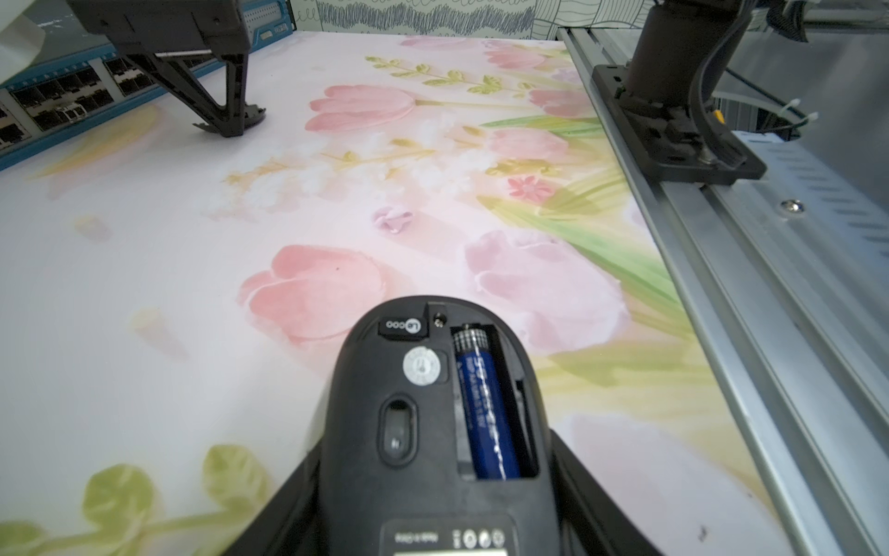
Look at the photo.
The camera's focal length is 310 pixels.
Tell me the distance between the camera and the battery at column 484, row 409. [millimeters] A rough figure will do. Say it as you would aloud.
seventy-five millimetres
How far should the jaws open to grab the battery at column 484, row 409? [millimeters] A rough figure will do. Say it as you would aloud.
ten millimetres
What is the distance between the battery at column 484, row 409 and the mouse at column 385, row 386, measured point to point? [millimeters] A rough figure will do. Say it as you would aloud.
twenty-four millimetres
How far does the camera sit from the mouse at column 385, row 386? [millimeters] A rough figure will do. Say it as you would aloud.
seventy-five millimetres
